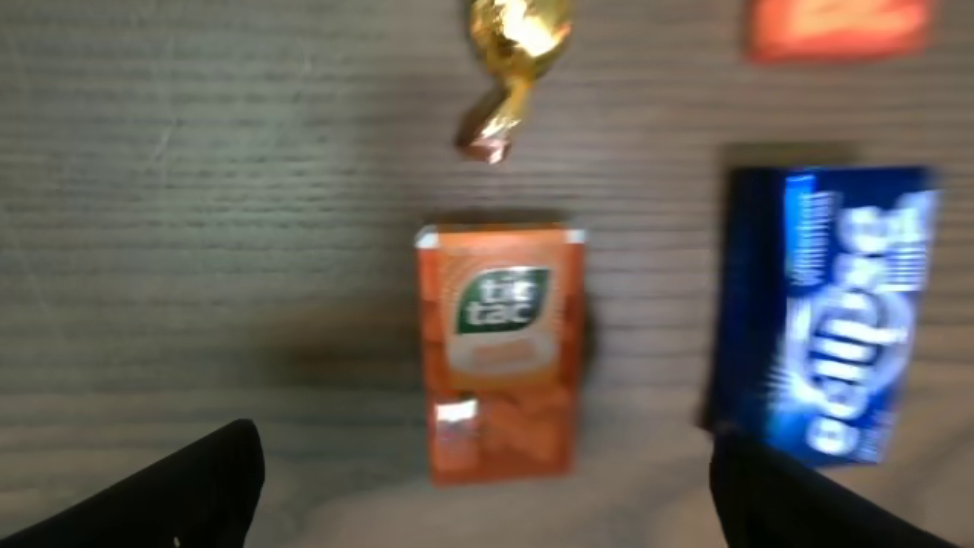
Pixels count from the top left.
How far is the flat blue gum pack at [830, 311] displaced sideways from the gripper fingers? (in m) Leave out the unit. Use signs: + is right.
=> 0.077
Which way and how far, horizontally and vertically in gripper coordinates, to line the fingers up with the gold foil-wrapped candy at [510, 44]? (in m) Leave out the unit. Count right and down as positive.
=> 0.004, -0.072
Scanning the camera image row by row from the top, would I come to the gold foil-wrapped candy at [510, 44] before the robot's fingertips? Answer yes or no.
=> yes
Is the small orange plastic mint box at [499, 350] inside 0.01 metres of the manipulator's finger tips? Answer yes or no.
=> no
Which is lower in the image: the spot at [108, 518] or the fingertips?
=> the spot at [108, 518]
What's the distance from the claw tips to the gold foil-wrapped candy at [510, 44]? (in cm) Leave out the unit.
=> 8.3
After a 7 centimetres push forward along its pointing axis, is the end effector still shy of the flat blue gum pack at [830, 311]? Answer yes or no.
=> no
